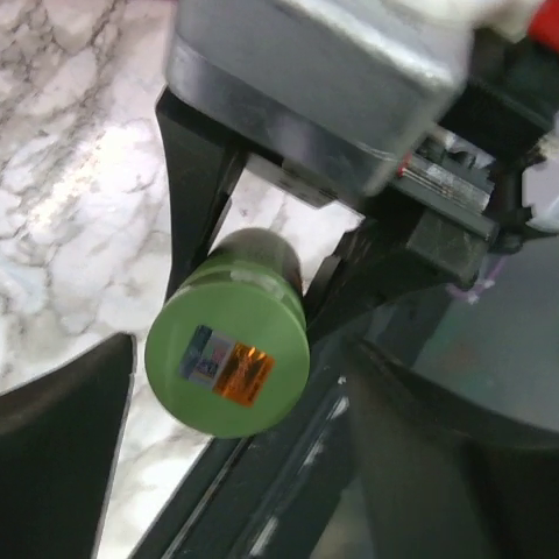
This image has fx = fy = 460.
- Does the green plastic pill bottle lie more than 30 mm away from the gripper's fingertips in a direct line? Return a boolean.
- false
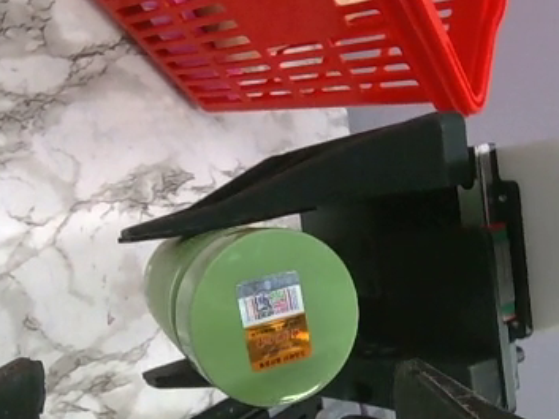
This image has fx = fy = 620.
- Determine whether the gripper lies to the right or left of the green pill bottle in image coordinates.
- left
